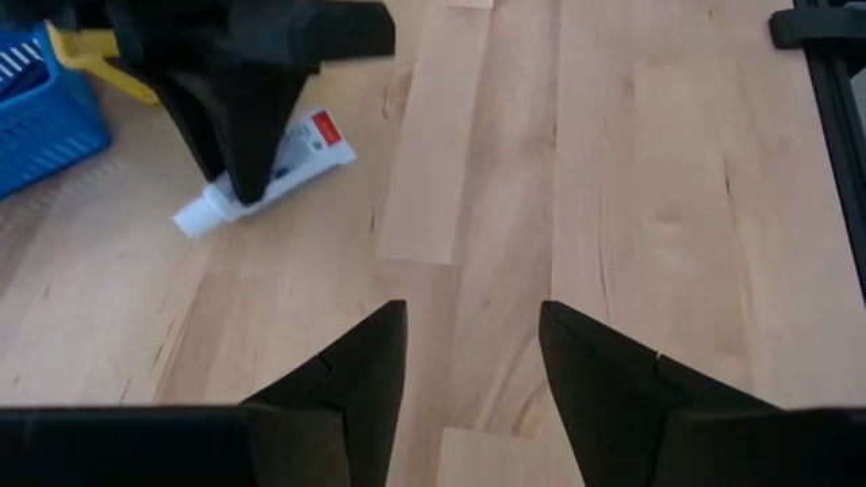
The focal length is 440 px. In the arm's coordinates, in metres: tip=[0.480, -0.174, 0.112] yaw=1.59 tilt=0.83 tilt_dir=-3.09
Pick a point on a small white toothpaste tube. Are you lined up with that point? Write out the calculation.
Small white toothpaste tube: pixel (301, 153)
Where the gripper would land if lowered vertically: (467, 393)
Offset right in the picture ~ -0.088 m
Offset up in the picture ~ 0.122 m
Picture right, in the arm's axes = (cos(yaw), sin(yaw)) = (cos(1.59), sin(1.59)) = (-0.019, 1.000)
Picture up, in the arm's axes = (-sin(yaw), cos(yaw)) = (-1.000, -0.019)
Move = offset right * picture right + offset up * picture up = -0.088 * (-0.019, 1.000) + 0.122 * (-1.000, -0.019) = (-0.120, -0.090) m
Target = tip + move = (0.480, -0.174) + (-0.120, -0.090) = (0.360, -0.264) m
Length of the move = sqrt((-0.120)**2 + (-0.090)**2) = 0.150 m
Lined up (within 0.02 m)? 0.150 >= 0.02, so no
